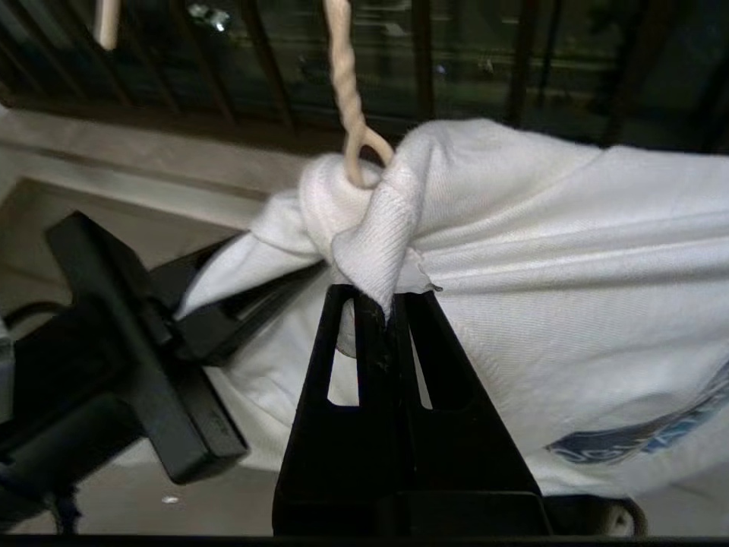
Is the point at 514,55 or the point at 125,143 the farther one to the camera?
the point at 125,143

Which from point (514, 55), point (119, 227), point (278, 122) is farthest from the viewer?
point (119, 227)

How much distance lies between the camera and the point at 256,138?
0.930m

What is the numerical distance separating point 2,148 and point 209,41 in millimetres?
777

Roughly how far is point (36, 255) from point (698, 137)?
150.0 cm

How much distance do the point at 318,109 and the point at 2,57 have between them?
0.783 m

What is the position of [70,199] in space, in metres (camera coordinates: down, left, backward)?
(-0.211, 0.837, -1.337)

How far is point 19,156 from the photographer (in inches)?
48.07

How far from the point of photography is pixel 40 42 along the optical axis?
974mm

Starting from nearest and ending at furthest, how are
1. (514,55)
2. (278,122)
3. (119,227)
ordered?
(514,55)
(278,122)
(119,227)

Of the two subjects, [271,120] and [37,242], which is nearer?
[271,120]

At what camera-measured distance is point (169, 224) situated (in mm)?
1217

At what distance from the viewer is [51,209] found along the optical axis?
1.343 meters

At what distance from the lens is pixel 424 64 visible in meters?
0.688

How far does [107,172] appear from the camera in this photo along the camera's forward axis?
115.0 cm

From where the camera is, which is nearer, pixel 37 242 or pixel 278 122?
pixel 278 122

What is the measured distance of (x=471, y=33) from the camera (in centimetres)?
64.9

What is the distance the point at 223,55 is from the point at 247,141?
0.168 meters

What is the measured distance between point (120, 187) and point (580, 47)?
105.0 cm

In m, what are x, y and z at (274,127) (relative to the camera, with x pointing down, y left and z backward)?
(-0.275, 0.171, -0.915)

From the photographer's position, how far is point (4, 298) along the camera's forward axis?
1269 millimetres

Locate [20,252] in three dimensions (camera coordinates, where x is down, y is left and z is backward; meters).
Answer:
(-0.059, 0.969, -1.315)

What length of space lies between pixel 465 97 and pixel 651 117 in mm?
249
